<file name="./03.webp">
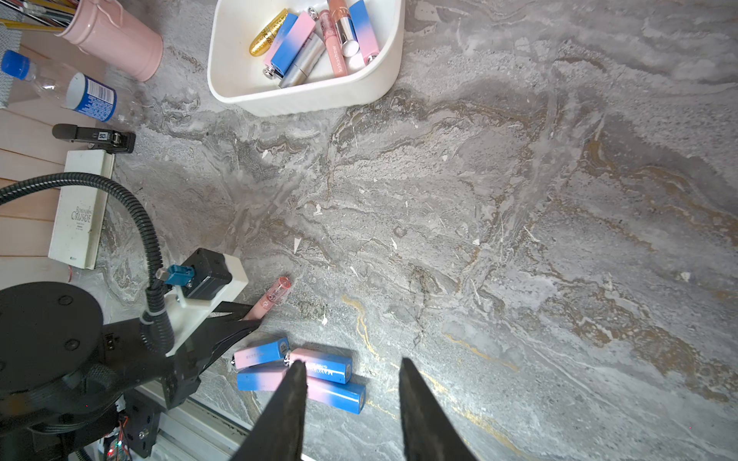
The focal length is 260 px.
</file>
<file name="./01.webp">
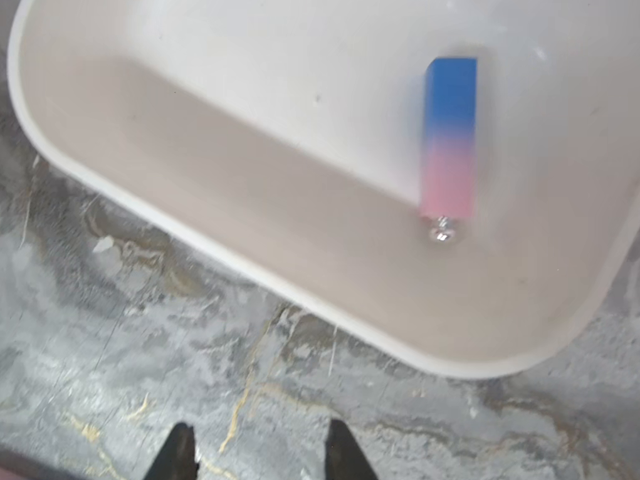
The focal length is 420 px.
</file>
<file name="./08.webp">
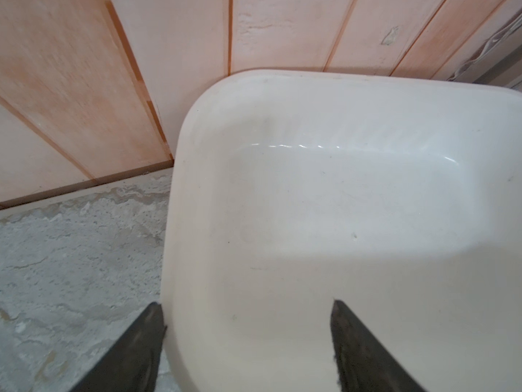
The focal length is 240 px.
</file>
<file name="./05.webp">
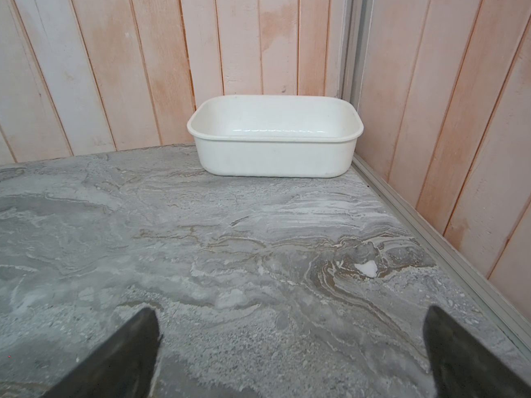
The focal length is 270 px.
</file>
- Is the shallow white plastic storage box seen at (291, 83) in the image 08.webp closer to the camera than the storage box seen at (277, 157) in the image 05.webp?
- Yep
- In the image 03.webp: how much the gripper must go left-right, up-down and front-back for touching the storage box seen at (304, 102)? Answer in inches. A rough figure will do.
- 2 inches left, 3 inches up and 10 inches forward
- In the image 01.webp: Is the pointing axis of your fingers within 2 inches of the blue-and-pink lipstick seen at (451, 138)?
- Nope
